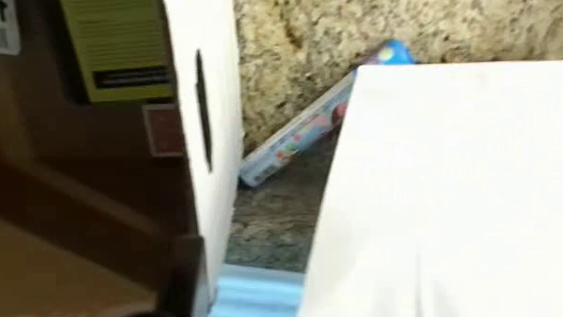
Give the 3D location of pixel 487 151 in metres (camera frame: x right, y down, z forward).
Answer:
(0.161, -0.005, 0.540)

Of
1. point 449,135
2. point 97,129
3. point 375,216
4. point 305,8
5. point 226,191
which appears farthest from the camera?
point 97,129

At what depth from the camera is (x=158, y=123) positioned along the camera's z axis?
0.738m

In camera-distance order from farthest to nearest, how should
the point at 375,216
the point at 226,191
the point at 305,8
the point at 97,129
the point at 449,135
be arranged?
1. the point at 97,129
2. the point at 305,8
3. the point at 226,191
4. the point at 449,135
5. the point at 375,216

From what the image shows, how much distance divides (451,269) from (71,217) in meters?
0.412

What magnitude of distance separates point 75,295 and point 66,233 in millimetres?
99

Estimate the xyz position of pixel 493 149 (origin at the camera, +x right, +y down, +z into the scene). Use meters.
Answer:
(0.166, -0.007, 0.541)

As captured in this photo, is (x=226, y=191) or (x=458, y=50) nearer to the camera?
(x=226, y=191)

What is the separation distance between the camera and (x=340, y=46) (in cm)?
70.7

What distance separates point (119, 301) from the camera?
57.8 centimetres

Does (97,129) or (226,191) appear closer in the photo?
(226,191)

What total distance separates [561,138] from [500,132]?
0.046 meters

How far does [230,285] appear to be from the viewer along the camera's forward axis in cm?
71.8

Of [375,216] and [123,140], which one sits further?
[123,140]

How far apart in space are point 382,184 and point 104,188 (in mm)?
347

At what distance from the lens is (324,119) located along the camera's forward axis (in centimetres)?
72.0

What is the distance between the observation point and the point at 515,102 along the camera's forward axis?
1.954 feet

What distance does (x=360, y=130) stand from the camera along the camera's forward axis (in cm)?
58.5

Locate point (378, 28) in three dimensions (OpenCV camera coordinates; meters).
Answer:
(0.097, -0.129, 0.696)

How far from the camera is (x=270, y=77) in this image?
0.727 metres

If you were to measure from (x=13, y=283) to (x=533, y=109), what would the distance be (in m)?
0.478

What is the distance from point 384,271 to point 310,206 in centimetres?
29.7

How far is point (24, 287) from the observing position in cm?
60.0
